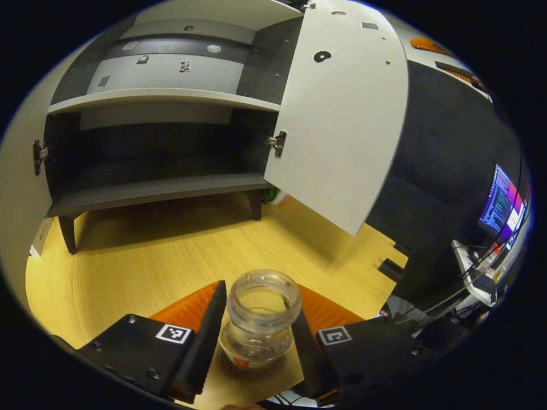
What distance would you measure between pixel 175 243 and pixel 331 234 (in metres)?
0.397

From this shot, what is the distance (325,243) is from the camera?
44.7 centimetres

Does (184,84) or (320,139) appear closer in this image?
(320,139)

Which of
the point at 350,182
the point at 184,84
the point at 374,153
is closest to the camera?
the point at 374,153

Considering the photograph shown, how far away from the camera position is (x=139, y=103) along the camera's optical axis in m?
0.289

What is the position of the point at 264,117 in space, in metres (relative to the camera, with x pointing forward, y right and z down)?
(0.394, -0.017, -0.242)

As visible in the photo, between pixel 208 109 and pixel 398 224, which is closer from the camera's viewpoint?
pixel 208 109

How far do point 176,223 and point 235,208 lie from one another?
173mm

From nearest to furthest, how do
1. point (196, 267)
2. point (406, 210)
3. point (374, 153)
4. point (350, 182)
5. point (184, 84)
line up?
point (374, 153) → point (350, 182) → point (196, 267) → point (184, 84) → point (406, 210)

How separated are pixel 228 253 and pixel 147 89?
37.4 cm

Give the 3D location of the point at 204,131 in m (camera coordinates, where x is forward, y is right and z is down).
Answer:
(0.496, -0.211, -0.264)

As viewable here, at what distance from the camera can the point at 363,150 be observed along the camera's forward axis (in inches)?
9.10

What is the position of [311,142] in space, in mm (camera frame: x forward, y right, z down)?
(299, 69, -124)

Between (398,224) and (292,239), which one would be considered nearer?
(292,239)

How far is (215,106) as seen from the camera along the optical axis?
454 millimetres

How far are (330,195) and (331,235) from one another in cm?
23.6

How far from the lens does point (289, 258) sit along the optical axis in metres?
0.373

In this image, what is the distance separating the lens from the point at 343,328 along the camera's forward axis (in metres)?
0.066

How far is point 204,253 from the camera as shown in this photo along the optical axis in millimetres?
332

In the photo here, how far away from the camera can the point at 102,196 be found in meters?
0.214

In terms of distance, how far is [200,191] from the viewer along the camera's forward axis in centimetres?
31.5

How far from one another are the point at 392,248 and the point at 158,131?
82.3cm

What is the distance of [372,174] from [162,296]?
38.4 cm
